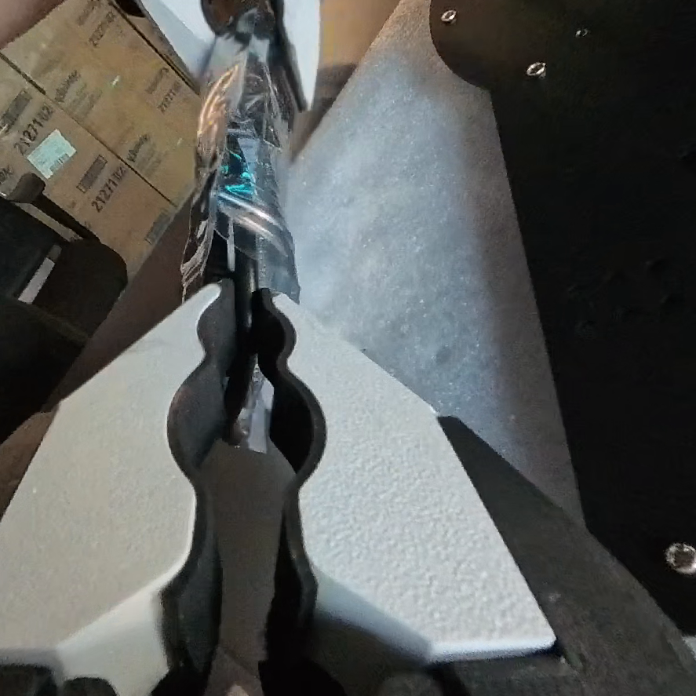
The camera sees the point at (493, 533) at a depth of eighty millimetres.
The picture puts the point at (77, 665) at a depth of sixty millimetres.
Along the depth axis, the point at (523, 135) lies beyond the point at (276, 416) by seventy-nine millimetres.
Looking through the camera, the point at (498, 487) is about eighty-six millimetres away.
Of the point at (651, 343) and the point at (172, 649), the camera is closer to the point at (172, 649).
